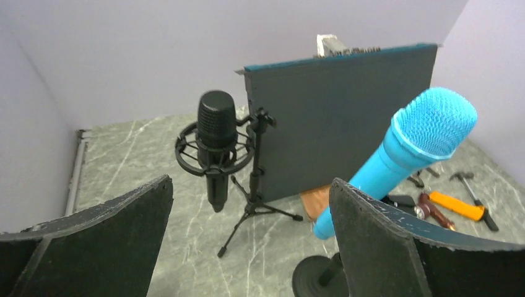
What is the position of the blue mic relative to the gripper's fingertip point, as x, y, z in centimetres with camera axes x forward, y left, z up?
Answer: (3.4, -12.4, 3.5)
